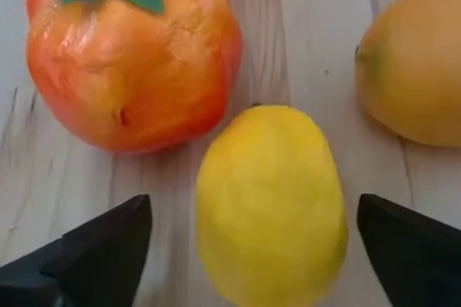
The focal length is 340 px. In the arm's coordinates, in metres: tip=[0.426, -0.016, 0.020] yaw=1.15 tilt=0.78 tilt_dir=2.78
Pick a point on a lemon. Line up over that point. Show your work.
Lemon: at (273, 228)
Spot straight below the gripper: (255, 212)
Gap right in the image ≈ 0.005 m
Gap up in the image ≈ -0.009 m
Image right, in the arm's axes = (cos(yaw), sin(yaw)) = (cos(1.15), sin(1.15)) = (0.408, 0.913)
Image up, in the arm's axes = (-sin(yaw), cos(yaw)) = (-0.913, 0.408)
Move = gap right · image right + gap up · image up = 0.005 · (0.408, 0.913) + (-0.009) · (-0.913, 0.408) = (0.010, 0.001) m
Goal = tip + move = (0.426, -0.016) + (0.010, 0.001) = (0.436, -0.015) m
Distance to move = √(0.010² + 0.001²) = 0.010 m
Already lined up (within 0.02 m)? 0.010 < 0.02, so yes
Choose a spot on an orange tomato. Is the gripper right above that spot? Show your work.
Orange tomato: at (133, 68)
Spot straight below the gripper: (255, 212)
Gap right in the image ≈ -0.034 m
Gap up in the image ≈ 0.035 m
Image right, in the arm's axes = (cos(yaw), sin(yaw)) = (cos(1.15), sin(1.15)) = (0.408, 0.913)
Image up, in the arm's axes = (-sin(yaw), cos(yaw)) = (-0.913, 0.408)
Move = gap right · image right + gap up · image up = -0.034 · (0.408, 0.913) + 0.035 · (-0.913, 0.408) = (-0.046, -0.017) m
Goal = tip + move = (0.426, -0.016) + (-0.046, -0.017) = (0.380, -0.033) m
Distance to move = √((-0.046)² + (-0.017)²) = 0.049 m
Lined up (within 0.02 m)? 0.049 ≥ 0.02, so no
